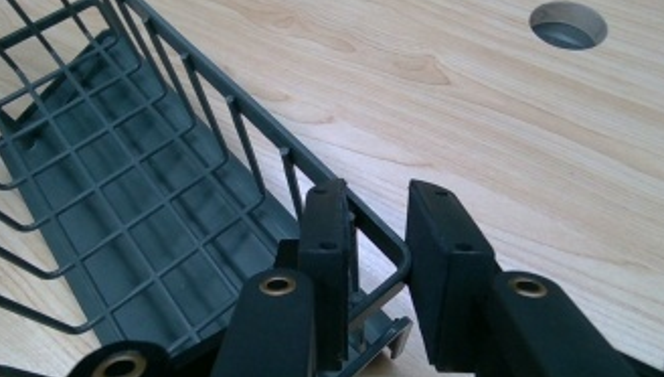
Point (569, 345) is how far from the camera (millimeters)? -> About 56 mm
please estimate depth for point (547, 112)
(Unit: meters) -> About 0.256 m
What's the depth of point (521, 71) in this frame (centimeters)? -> About 27.4 cm
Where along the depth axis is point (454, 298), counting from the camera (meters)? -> About 0.076 m
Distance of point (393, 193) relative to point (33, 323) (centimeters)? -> About 18.4 cm
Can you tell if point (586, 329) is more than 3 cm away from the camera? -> Yep
